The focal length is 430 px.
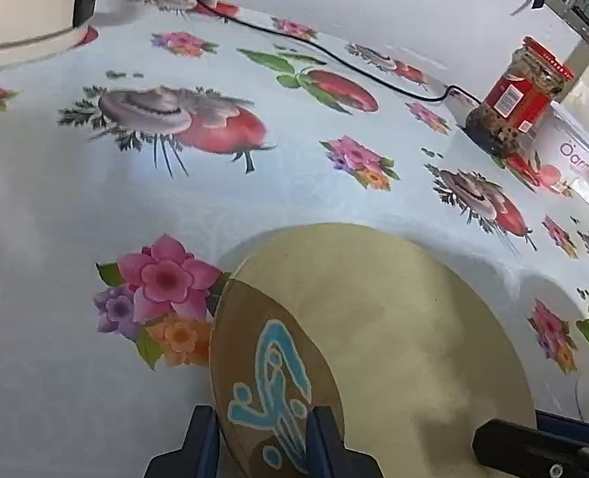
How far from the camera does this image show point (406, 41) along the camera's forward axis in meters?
0.53

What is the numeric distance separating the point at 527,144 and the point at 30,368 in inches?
21.10

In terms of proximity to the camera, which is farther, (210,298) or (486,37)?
(486,37)

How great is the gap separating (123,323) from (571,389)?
10.25 inches

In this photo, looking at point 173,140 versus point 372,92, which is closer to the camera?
point 173,140

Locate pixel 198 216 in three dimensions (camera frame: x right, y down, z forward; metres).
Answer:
(-0.042, -0.010, 0.186)

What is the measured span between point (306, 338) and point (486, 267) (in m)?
0.16

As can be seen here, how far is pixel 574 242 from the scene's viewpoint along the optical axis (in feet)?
1.27

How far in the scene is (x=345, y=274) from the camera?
18.0 cm

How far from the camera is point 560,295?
11.41 inches

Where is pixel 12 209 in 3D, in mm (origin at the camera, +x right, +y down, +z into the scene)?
(-115, -17, 149)

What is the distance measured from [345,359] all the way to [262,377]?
40 millimetres

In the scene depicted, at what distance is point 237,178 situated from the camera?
0.704 ft

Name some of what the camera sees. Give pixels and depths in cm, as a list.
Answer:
- beige plate (400,360): 16.9 cm

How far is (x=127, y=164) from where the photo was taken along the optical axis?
0.19 metres

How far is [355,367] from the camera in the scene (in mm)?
157

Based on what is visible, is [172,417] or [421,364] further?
[421,364]

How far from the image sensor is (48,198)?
160 mm
